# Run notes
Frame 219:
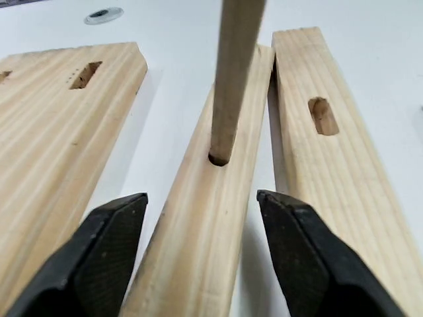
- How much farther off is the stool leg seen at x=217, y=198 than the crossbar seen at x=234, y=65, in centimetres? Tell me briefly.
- About 3.9 centimetres.
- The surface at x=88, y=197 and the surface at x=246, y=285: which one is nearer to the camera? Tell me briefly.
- The surface at x=246, y=285, I think.
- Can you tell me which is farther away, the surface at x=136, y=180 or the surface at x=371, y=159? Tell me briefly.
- the surface at x=136, y=180
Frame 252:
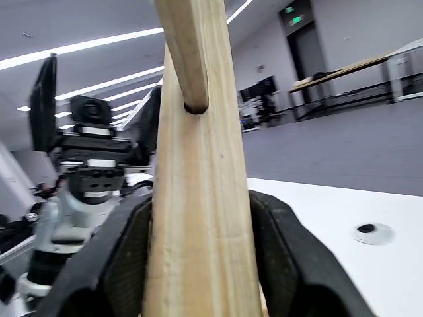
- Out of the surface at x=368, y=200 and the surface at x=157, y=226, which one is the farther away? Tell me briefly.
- Probably the surface at x=368, y=200.
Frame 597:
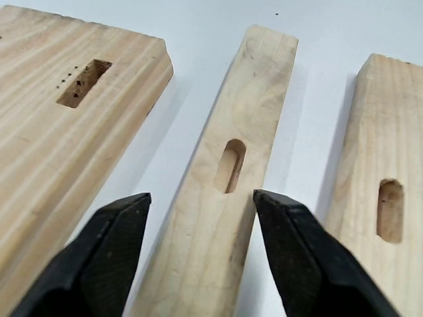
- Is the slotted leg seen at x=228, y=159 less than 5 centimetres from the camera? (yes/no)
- No.
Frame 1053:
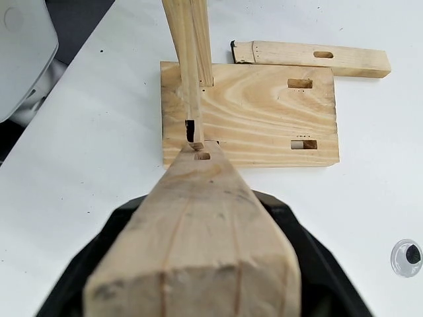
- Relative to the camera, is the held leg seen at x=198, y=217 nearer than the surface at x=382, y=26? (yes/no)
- Yes.
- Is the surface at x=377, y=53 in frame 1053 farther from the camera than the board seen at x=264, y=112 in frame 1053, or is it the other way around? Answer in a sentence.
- It's the surface at x=377, y=53 in frame 1053.
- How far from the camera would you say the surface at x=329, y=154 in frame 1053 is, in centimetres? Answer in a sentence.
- It's 24.4 centimetres away.
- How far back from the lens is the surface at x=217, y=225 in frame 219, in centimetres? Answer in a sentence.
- The surface at x=217, y=225 in frame 219 sits about 8.5 centimetres away.
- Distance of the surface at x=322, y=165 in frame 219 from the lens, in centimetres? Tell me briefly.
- Estimated at 10.3 centimetres.
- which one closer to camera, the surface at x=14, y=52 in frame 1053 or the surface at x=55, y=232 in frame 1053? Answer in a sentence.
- The surface at x=14, y=52 in frame 1053 is in front.
